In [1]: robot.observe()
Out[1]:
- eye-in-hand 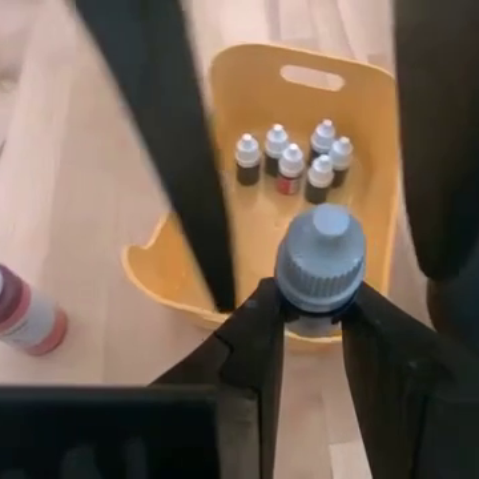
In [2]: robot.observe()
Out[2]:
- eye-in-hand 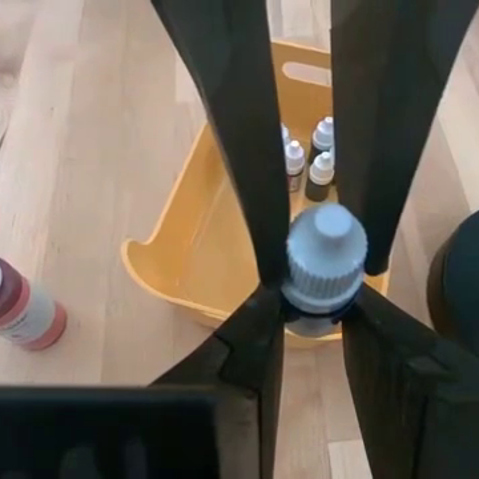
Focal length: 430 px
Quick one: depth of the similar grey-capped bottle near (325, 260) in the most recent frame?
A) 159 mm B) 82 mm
B

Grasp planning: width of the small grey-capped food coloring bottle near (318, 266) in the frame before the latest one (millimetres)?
18 mm

